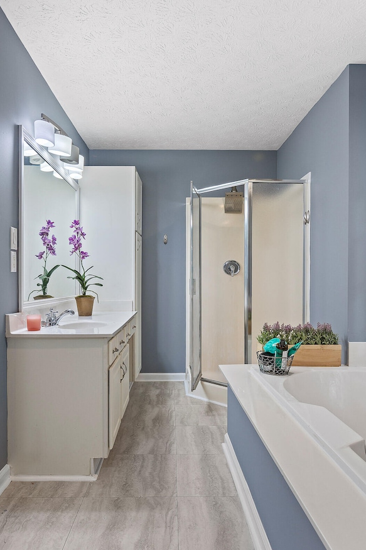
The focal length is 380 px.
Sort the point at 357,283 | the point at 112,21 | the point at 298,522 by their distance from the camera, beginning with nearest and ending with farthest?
the point at 298,522 → the point at 112,21 → the point at 357,283

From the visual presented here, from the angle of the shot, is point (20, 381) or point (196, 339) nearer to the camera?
point (20, 381)

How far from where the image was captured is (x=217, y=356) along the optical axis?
376 centimetres

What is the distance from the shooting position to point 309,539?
968 mm

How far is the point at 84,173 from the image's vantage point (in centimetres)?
370

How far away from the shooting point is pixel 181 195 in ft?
13.6

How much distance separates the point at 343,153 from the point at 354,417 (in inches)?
65.2

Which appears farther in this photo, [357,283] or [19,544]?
[357,283]

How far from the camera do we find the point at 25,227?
2272 millimetres

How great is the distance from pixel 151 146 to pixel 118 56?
170 centimetres

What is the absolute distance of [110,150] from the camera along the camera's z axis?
4110 millimetres

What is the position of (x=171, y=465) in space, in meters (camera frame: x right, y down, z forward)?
(-0.07, 1.12, 2.19)

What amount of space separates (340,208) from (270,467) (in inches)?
71.5

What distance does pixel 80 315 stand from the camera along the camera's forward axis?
9.94 ft

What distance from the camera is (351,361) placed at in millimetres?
2393

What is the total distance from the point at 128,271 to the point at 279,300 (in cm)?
146

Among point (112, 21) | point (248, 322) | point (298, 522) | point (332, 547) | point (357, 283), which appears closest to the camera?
point (332, 547)

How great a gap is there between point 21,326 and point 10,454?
70cm

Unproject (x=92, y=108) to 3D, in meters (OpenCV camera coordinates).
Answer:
(-0.73, -1.34, 3.05)

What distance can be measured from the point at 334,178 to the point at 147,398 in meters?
2.41

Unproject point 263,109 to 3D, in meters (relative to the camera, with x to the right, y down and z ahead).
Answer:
(0.66, -1.36, 3.12)

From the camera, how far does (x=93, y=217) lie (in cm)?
370

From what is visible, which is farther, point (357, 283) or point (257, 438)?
point (357, 283)
